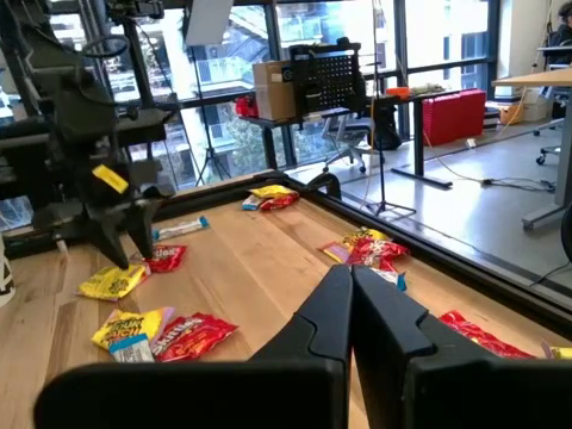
(1) Need depth of the surface at column 174, row 74 from the camera.
Solution: ~353 cm
(2) Need to know how much deeper the surface at column 448, row 100 is than the surface at column 532, row 268.
Solution: ~193 cm
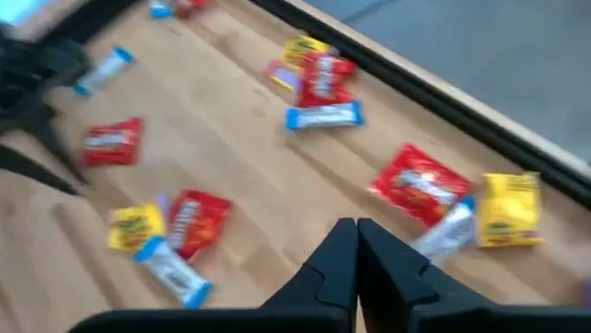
(3) Need depth of the surface at column 322, row 194 from the camera.
Solution: ~40 cm
(4) Need to know how much deeper the surface at column 221, row 89 is than the surface at column 368, row 127.
Solution: ~8 cm
